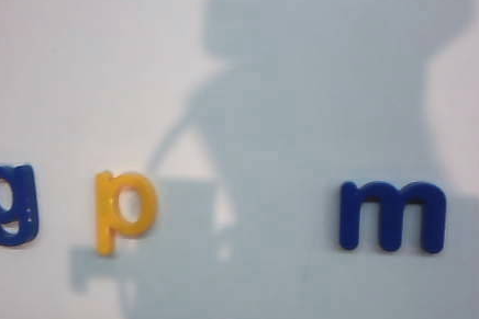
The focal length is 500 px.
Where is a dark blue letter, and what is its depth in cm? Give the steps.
Pixel: (23, 213)
Edge pixels: (3, 166), (12, 246)
Span in pixels = √((12 - 3)² + (246 - 166)²) = 81 px
Real span ≈ 3.2 cm
Depth = focal length × real span / span in pixels = 500 × 3.2 / 81 = 19.8 cm
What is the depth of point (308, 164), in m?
0.174
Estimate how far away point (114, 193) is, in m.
0.188
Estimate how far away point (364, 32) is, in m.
0.163
